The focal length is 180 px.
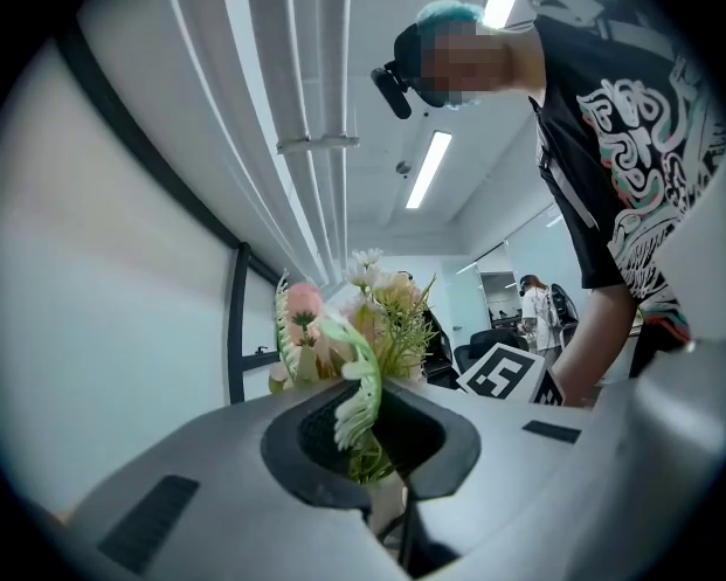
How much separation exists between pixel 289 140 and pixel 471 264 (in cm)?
391.1

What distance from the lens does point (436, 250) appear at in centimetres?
355.5

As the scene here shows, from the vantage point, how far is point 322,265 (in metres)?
2.43

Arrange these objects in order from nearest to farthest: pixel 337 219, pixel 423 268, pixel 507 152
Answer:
1. pixel 337 219
2. pixel 507 152
3. pixel 423 268

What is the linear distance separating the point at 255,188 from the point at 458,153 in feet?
9.04

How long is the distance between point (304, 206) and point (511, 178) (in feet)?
10.17

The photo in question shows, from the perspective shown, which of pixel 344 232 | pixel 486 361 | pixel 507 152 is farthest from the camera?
pixel 507 152

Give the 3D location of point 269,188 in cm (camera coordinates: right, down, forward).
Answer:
(-62.4, -67.8, 100.6)

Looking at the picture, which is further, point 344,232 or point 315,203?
point 344,232

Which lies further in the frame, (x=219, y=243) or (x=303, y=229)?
(x=303, y=229)

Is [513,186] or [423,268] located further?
[423,268]

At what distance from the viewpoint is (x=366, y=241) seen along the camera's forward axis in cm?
350.9

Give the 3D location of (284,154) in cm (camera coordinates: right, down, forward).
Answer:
(-41.9, -72.3, 76.2)

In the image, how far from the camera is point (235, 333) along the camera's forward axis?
1036 millimetres

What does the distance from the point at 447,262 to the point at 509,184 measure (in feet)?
6.17

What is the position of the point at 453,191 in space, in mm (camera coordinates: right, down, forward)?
(1653, -1837, 2793)

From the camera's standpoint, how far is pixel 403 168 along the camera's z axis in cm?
193.6

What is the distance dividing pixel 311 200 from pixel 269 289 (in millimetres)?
1076

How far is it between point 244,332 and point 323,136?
144.8 centimetres

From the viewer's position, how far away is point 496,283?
3513 mm

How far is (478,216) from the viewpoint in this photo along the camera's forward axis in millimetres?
2994

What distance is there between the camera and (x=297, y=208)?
4.346 ft

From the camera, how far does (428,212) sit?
3.39 m
